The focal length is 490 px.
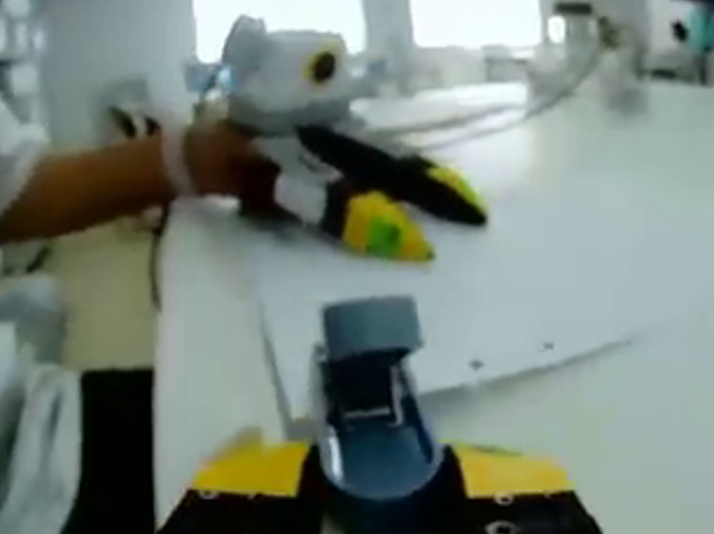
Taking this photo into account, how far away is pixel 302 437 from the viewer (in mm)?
147

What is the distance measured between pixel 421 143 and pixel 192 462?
470 mm

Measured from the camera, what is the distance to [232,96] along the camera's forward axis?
0.31m

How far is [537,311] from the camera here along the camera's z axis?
0.19 metres

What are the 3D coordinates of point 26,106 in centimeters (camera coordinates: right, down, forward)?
(-231.9, -105.7, 276.1)

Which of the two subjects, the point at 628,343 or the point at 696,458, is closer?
the point at 696,458

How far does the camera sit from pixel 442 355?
0.585 feet

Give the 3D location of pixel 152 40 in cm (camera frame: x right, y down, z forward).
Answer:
(-188.9, -202.2, 391.1)

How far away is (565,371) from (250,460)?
0.362 feet

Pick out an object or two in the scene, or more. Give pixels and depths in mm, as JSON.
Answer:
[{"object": "blue hole punch", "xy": [376, 420], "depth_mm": 116}]

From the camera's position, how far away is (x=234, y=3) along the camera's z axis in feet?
13.18

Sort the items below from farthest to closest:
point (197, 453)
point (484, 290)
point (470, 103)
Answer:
1. point (470, 103)
2. point (484, 290)
3. point (197, 453)

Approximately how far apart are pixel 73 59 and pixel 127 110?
1.50 metres

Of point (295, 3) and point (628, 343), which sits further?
point (295, 3)

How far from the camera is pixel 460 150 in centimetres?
48.3

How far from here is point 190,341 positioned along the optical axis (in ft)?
0.67

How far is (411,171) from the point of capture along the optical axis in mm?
308

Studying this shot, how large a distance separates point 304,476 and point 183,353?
119 mm
